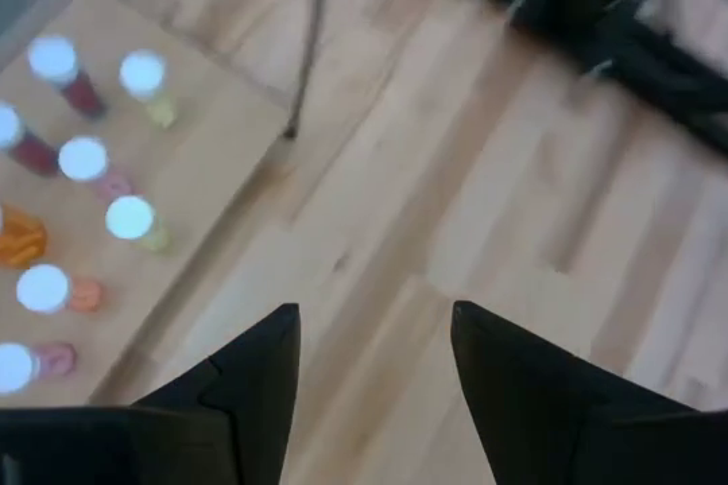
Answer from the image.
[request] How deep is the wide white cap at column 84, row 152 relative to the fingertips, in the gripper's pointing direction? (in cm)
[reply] Moving straight along its axis, the tool tip reaches the level of the wide white cap at column 84, row 152 after 16.5 centimetres.
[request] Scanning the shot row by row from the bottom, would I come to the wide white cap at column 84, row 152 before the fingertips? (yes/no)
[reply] No.
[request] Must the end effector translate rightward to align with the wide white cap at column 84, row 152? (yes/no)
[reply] no
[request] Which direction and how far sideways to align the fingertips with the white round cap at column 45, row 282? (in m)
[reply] I need to move sideways to line up with the white round cap at column 45, row 282, and the move is 0.174 metres to the left.
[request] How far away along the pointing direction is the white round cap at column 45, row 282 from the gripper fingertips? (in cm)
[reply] Measured along the approach axis, the fingertips are short of the white round cap at column 45, row 282 by 12.4 centimetres.
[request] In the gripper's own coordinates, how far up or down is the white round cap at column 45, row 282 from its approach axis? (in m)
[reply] The gripper's vertical error to the white round cap at column 45, row 282, expressed in its own frame, is 0.046 metres down.
